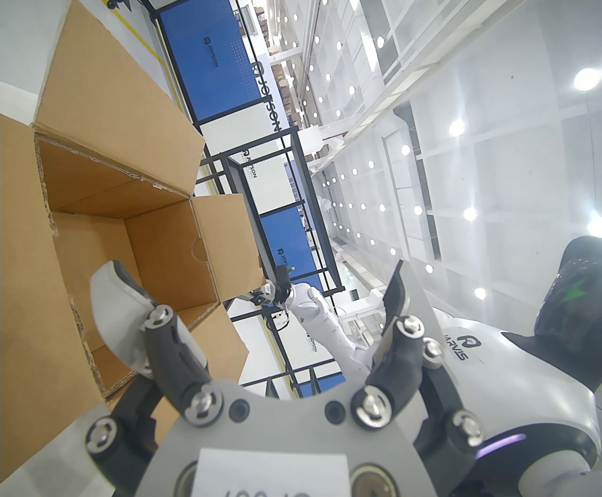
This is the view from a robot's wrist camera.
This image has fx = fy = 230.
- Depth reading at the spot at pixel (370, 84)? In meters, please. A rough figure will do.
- ~4.5 m
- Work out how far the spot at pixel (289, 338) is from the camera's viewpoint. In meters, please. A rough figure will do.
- ~3.5 m
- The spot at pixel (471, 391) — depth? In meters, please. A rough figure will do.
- ~0.3 m
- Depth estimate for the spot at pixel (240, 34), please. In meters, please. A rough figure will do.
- ~2.6 m
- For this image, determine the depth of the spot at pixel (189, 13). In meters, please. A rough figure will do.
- ~2.5 m
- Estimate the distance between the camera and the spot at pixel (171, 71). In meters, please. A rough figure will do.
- ~2.7 m
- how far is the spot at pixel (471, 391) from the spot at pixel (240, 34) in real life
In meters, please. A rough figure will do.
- ~3.7 m
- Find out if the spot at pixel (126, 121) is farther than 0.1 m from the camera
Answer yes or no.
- yes
